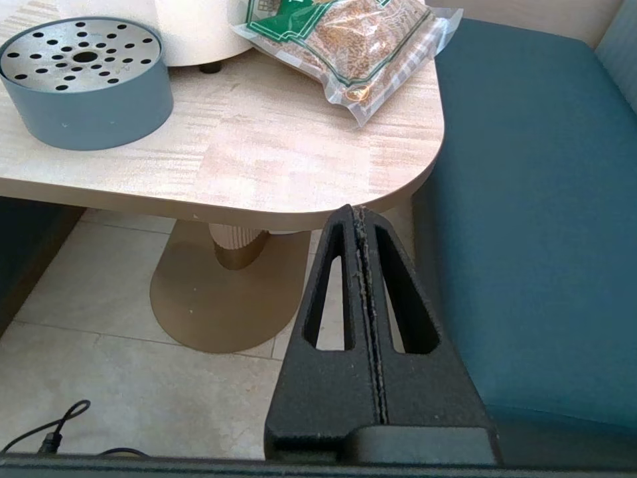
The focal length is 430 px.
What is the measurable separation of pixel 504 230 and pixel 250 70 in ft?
1.71

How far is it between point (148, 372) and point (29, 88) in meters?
0.80

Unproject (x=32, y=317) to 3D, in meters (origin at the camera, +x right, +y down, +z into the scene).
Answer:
(-0.690, 0.189, 1.012)

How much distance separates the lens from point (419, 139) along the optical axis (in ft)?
1.22

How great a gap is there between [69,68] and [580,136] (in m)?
0.98

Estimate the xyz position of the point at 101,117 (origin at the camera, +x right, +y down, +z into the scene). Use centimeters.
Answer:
(-15.9, -8.9, 31.0)

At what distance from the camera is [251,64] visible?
42.9 cm

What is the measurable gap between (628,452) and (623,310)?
0.656ft

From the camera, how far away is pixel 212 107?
0.38m

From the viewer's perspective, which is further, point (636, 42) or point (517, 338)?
point (636, 42)

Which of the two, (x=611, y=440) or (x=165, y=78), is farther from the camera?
(x=611, y=440)

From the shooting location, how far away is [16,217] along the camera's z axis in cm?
92.5

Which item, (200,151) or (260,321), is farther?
(260,321)

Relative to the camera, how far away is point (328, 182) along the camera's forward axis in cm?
32.5

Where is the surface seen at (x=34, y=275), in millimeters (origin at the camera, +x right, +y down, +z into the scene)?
(-699, 90, 1033)

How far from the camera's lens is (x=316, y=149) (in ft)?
1.15

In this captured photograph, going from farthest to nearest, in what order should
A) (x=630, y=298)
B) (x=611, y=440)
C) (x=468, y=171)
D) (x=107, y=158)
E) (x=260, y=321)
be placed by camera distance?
(x=260, y=321), (x=468, y=171), (x=630, y=298), (x=611, y=440), (x=107, y=158)

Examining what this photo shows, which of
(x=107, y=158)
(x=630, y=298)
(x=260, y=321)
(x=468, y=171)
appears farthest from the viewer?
(x=260, y=321)

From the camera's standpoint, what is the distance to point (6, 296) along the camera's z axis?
0.94m

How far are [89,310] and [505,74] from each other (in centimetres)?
119.9

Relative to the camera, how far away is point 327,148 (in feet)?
1.15

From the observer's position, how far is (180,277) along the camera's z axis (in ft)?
3.59

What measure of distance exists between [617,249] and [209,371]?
0.84m
